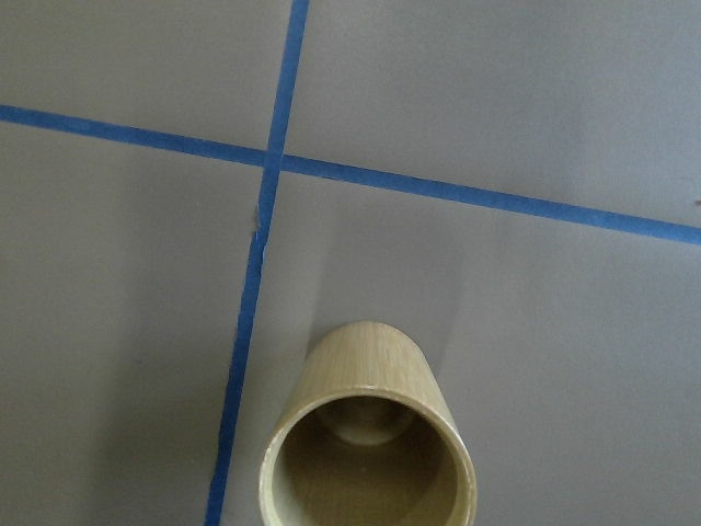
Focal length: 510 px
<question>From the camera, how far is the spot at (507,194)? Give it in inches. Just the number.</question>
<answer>12.1</answer>
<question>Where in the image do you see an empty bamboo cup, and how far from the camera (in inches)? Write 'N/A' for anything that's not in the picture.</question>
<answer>(368,449), 12.0 in</answer>
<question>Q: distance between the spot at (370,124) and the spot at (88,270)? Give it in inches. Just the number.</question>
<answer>7.8</answer>
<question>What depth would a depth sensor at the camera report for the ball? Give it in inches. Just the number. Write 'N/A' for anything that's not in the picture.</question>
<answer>N/A</answer>
